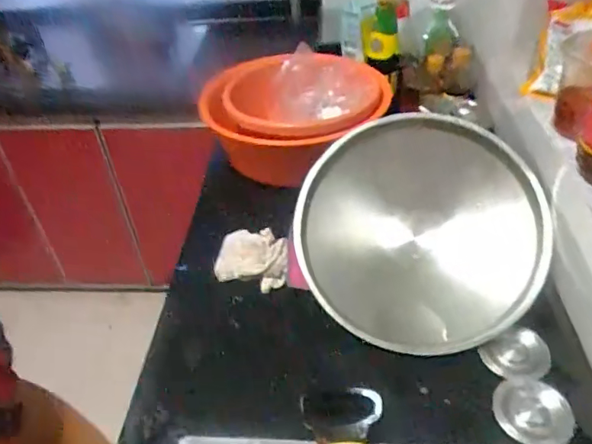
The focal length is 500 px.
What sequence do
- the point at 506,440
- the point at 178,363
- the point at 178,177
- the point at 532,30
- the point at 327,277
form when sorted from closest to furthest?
the point at 506,440, the point at 178,363, the point at 327,277, the point at 532,30, the point at 178,177

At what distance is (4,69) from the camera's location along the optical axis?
1377 mm

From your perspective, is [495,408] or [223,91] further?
[223,91]

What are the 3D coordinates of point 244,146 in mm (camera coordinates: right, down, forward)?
(-94, -136, 913)

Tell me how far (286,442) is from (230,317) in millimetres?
223

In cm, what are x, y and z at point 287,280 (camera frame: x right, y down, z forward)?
(-1.3, 9.2, 79.3)

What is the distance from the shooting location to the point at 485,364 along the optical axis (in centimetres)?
63.3

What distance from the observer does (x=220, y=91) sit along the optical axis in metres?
0.923

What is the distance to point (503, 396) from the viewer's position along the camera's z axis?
0.606 meters

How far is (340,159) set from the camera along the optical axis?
0.790 m

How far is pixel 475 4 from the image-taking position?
1049 millimetres

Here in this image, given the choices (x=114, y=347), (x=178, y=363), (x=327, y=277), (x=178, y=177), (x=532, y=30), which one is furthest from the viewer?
(x=114, y=347)

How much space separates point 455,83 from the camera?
41.02 inches

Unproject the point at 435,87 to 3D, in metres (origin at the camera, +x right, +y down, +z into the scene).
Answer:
(0.290, -0.280, 1.051)

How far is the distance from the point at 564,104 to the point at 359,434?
50.7 cm

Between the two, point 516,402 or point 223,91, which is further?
point 223,91

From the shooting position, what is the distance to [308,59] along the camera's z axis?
1022 millimetres

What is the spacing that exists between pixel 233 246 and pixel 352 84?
0.457 m

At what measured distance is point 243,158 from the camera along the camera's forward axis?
0.942m

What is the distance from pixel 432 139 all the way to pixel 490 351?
1.001ft

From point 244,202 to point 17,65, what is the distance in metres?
0.787

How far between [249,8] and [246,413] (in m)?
1.402

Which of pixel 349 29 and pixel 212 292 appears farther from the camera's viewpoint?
pixel 349 29
